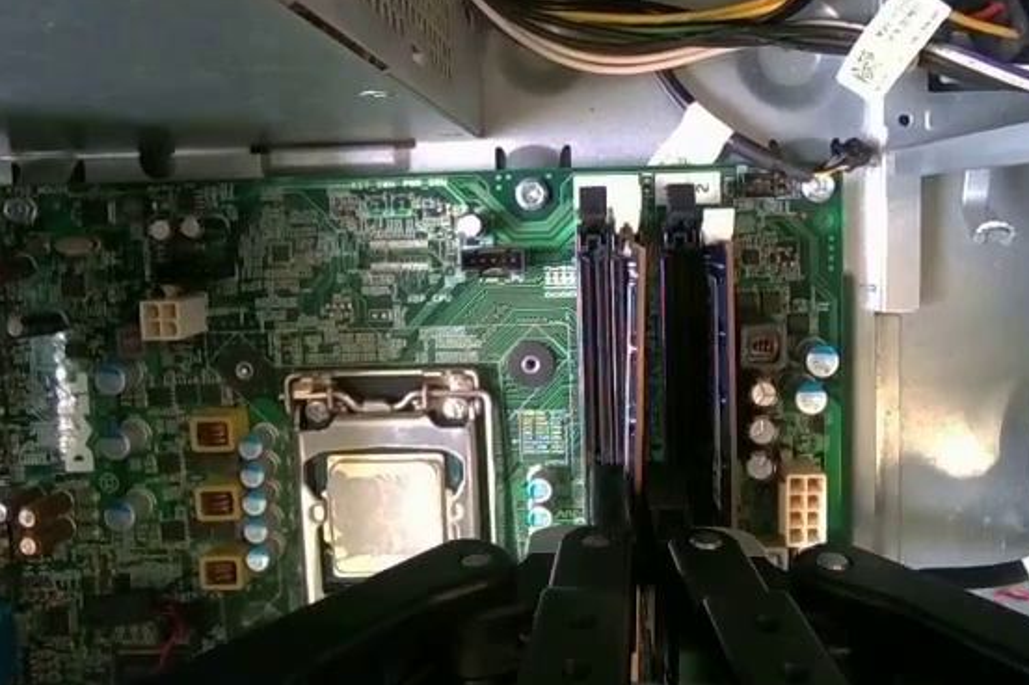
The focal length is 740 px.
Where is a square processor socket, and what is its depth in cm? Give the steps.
Position in the image: (387, 499)
Edges: (326, 518), (447, 514)
Span in pixels = √((447 − 326)² + (518 − 514)²) = 121 px
True span ≈ 3.1 cm
Depth = focal length × true span / span in pixels = 740 × 3.1 / 121 = 19.0 cm
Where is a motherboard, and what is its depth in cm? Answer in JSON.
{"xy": [265, 388], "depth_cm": 19.1}
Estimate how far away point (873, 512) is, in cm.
20.4
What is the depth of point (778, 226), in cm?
18.7
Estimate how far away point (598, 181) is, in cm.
18.4
